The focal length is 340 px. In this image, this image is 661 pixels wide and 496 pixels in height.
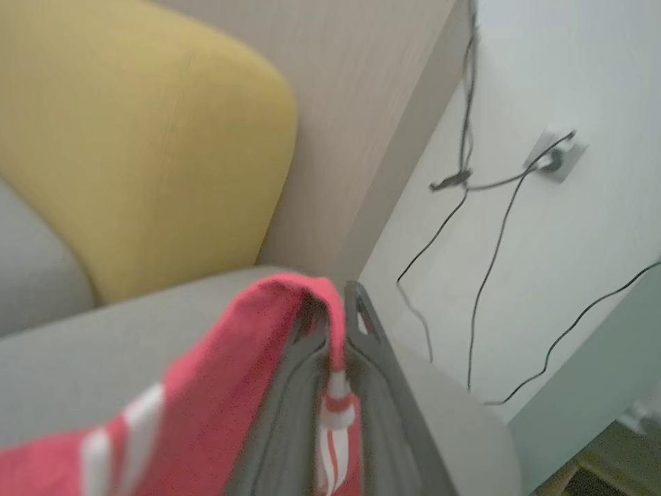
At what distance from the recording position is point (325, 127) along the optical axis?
645 millimetres

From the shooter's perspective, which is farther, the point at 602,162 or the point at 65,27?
the point at 602,162

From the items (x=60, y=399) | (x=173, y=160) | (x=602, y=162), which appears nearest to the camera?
(x=60, y=399)

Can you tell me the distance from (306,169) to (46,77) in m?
0.421

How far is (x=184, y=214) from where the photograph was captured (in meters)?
0.519

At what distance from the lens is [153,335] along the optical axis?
0.413 meters

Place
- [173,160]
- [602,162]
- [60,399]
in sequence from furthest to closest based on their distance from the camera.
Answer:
[602,162] > [173,160] > [60,399]

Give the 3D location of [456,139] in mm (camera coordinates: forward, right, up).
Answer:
(722, 267, 230)

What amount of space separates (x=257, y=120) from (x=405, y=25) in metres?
0.289

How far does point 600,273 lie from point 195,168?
74.3 cm

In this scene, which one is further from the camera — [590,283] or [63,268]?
[590,283]

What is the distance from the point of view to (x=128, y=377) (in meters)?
0.336

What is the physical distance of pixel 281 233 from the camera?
0.719 metres

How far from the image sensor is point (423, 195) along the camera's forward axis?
774 mm

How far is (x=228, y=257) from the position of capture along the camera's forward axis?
66.3cm

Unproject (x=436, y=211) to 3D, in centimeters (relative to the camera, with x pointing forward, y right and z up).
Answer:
(76.4, 24.0, 8.3)

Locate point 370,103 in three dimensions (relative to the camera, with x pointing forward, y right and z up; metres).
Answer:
(0.603, 0.070, 0.254)

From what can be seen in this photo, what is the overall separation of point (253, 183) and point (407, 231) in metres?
0.381

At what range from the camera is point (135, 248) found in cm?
48.7

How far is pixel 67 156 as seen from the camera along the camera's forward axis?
0.471m

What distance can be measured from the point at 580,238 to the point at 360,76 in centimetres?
51.5

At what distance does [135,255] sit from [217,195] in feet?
0.505

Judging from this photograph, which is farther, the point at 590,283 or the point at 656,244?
the point at 590,283
